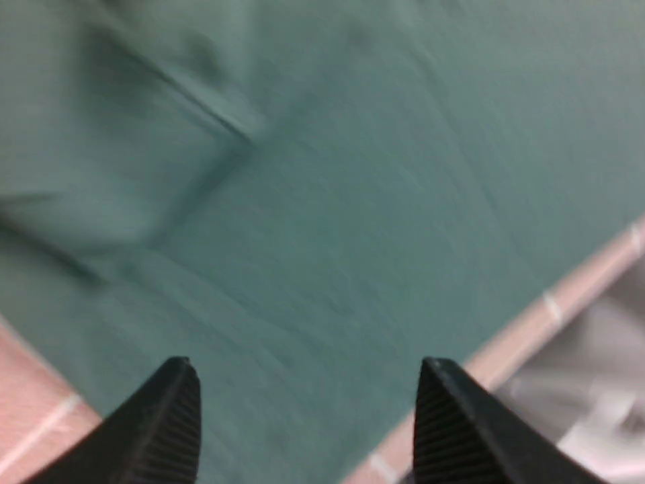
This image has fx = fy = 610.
The spot at pixel x=180, y=290 lies at roughly 7.5 inches from the camera.
Seen from the camera, of the spot at pixel x=451, y=152 and the spot at pixel x=92, y=284 the further one is the spot at pixel x=451, y=152.
Measured in 3D, the distance from the spot at pixel x=92, y=284 to the spot at pixel x=451, y=152 is 5.1 inches.
The spot at pixel x=308, y=397 and the spot at pixel x=80, y=357 sit about 3.1 inches from each other.
The spot at pixel x=297, y=454 lies at roughly 8.6 inches from the camera.
